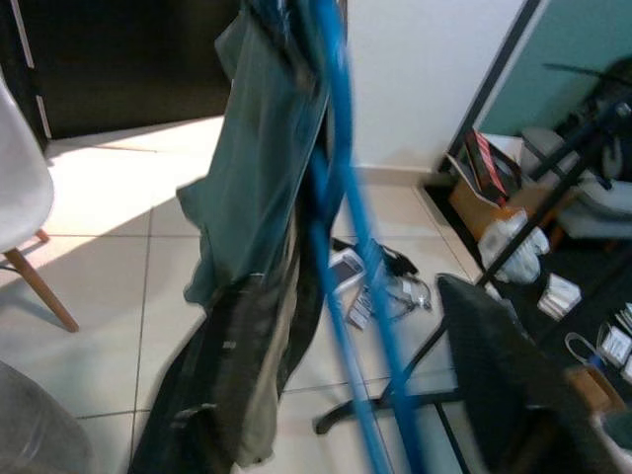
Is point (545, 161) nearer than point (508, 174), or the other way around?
point (545, 161)

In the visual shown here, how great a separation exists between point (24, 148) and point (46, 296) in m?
0.317

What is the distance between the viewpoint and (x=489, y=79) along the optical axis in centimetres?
146.5

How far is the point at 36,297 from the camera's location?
3.302 ft

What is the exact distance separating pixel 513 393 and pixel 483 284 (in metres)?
0.572

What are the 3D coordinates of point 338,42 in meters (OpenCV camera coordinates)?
(0.005, -0.044, 0.093)

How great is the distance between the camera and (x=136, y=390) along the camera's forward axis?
90.0cm

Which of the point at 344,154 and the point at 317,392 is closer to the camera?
the point at 344,154

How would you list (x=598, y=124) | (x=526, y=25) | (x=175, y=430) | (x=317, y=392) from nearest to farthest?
(x=175, y=430) → (x=598, y=124) → (x=317, y=392) → (x=526, y=25)

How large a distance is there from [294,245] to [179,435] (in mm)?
71

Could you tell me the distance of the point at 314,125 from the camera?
110 millimetres

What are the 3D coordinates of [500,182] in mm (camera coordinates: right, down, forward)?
(652, -177, 1406)

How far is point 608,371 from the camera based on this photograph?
118.0cm

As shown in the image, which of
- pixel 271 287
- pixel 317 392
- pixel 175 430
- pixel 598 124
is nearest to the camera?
pixel 175 430

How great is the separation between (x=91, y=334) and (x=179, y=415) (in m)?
1.064

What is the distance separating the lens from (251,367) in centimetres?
7.9

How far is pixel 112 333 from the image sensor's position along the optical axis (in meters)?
0.981

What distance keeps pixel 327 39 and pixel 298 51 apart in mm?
13

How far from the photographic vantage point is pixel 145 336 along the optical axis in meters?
0.993

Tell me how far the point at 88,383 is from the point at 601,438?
40.79 inches

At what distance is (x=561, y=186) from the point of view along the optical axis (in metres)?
0.485

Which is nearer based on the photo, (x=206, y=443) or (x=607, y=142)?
(x=206, y=443)

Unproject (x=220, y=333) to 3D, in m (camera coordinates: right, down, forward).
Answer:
(-0.019, 0.020, 0.080)
